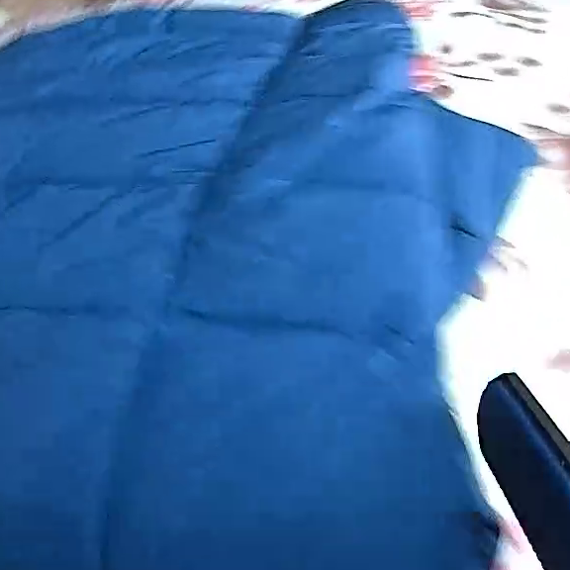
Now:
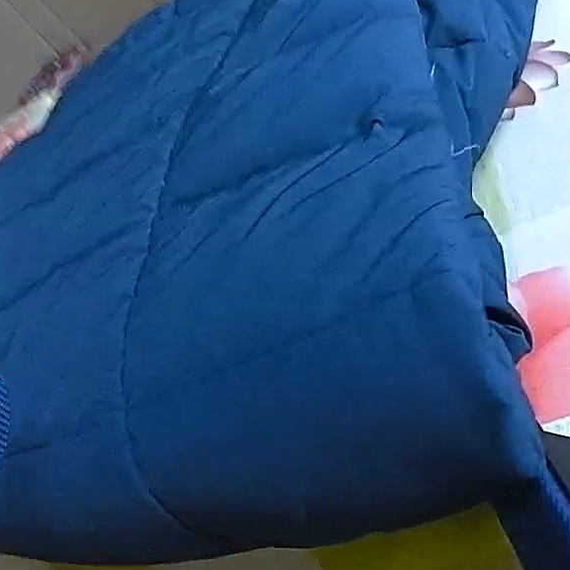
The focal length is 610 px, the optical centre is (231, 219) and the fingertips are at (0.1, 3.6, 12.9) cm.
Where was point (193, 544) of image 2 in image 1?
out of view
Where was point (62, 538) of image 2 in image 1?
out of view
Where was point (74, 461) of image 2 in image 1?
[29, 541]
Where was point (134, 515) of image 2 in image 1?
out of view
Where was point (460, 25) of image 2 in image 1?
[467, 216]
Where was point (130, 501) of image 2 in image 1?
out of view
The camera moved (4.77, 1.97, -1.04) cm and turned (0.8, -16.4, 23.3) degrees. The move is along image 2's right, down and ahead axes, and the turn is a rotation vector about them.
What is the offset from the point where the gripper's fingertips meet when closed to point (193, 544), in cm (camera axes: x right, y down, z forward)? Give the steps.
Match in image 1: out of view, so can't triangulate
Depth by eye ≈ 11.5 cm
Right of the camera ≈ -0.8 cm
Down from the camera ≈ 6.8 cm
From the fingertips = (right, down, depth) - fingertips = (-0.8, 6.8, 11.5) - (0.1, 3.6, 12.9) = (-0.9, 3.2, -1.4) cm
Between the fingers? no
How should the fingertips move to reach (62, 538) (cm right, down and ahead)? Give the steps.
Match in image 1: out of view, so can't triangulate
Depth by eye ≈ 13.5 cm
Right of the camera ≈ -4.3 cm
Down from the camera ≈ 8.1 cm
From the fingertips = (right, down, depth) - fingertips = (-4.3, 8.1, 13.5) - (0.1, 3.6, 12.9) = (-4.4, 4.5, 0.6) cm
Between the fingers? no
